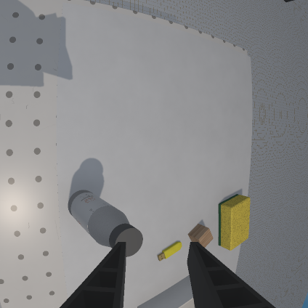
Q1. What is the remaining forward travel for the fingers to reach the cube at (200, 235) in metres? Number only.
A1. 0.287

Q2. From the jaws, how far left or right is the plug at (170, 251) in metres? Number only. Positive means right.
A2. 0.052

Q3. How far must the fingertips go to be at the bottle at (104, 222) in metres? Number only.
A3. 0.145

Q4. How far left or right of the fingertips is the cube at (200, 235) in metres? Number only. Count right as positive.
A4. 0.109

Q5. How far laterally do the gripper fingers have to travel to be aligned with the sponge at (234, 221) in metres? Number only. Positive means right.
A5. 0.188

